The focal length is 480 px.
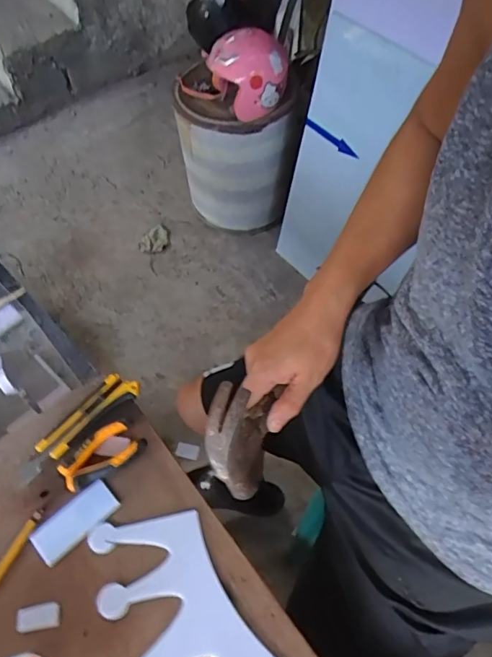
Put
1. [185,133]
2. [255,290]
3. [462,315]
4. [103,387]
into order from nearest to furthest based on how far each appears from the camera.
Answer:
[462,315], [103,387], [185,133], [255,290]

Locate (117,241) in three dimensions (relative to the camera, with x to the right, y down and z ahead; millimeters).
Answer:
(-470, -318, 1771)

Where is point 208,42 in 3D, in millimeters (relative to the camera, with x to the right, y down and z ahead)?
(-117, -878, 1492)

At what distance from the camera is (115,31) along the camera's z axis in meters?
2.169

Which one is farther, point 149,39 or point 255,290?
point 149,39

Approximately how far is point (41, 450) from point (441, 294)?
0.464 metres

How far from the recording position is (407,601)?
0.477 meters

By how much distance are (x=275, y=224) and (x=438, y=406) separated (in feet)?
4.779

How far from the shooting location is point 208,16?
1.419 meters

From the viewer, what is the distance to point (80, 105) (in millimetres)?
2179

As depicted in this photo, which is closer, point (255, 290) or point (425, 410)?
point (425, 410)

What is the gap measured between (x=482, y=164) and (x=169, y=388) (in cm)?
126.9

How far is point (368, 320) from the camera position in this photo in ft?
1.900

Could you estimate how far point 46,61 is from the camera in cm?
200.4

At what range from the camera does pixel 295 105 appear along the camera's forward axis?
4.941 ft

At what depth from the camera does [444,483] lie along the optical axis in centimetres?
41.6

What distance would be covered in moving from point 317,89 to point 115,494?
1184 millimetres

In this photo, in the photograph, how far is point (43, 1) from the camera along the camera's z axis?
1923mm

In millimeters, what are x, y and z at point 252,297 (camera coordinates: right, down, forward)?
(21, -103, 1621)

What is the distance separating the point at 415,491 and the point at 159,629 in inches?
11.33

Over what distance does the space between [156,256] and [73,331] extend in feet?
1.316

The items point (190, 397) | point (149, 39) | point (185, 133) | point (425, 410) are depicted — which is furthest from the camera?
point (149, 39)

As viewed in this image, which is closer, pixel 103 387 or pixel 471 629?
pixel 471 629
